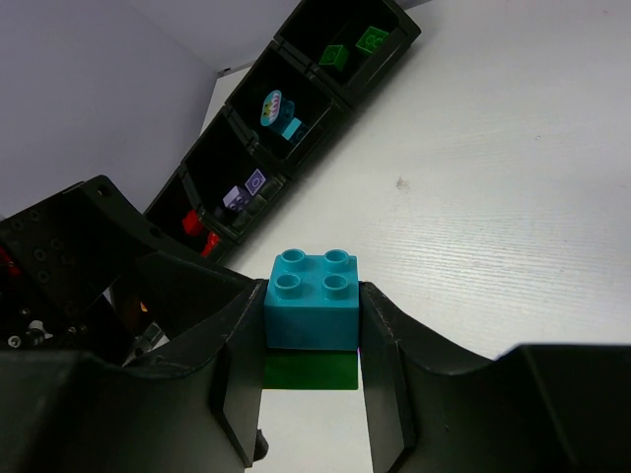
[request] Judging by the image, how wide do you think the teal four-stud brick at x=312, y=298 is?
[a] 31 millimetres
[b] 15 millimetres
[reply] a
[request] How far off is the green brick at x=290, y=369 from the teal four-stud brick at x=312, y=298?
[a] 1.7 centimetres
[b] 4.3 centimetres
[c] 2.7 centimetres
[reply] c
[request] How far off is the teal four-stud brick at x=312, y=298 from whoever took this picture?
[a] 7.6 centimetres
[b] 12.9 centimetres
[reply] b
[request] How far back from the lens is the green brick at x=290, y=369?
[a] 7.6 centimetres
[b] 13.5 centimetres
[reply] b
